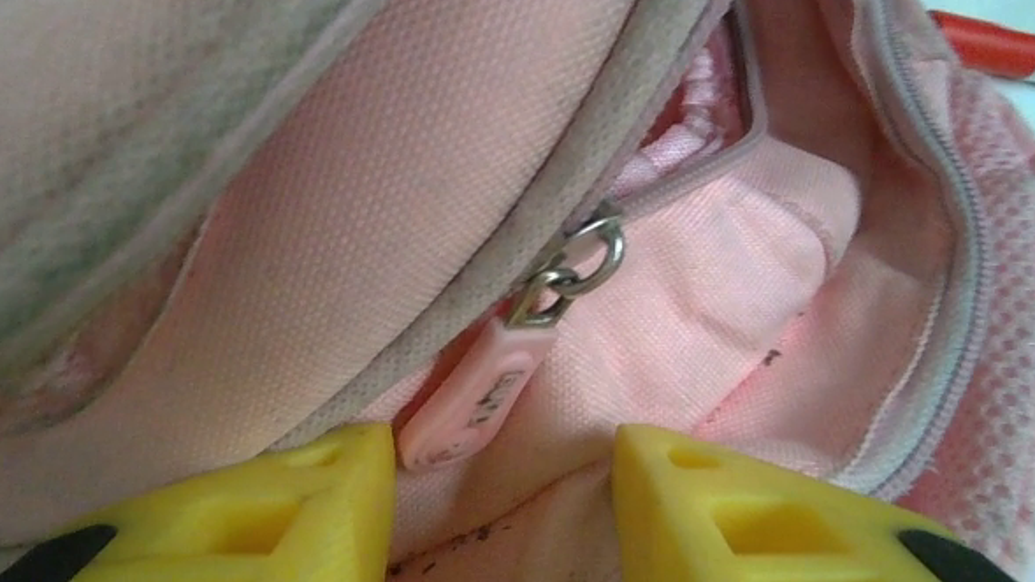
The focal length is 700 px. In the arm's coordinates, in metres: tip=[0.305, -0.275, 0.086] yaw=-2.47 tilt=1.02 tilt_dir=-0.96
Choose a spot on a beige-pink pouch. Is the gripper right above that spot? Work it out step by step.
Beige-pink pouch: pixel (825, 306)
Spot straight below the gripper: (501, 463)
Gap right in the picture: about 0.057 m
Gap up in the picture: about 0.028 m
Picture right, in the arm's axes = (cos(yaw), sin(yaw)) = (cos(-2.47), sin(-2.47)) = (-0.783, -0.622)
Picture up, in the arm's axes = (-sin(yaw), cos(yaw)) = (0.622, -0.783)
Move = gap right * picture right + gap up * picture up = 0.057 * (-0.783, -0.622) + 0.028 * (0.622, -0.783) = (-0.027, -0.057) m
New position = tip + move = (0.305, -0.275) + (-0.027, -0.057) = (0.278, -0.332) m
Length of the move = sqrt((-0.027)^2 + (-0.057)^2) = 0.063 m
Lined up (within 0.02 m)? 0.063 >= 0.02, so no
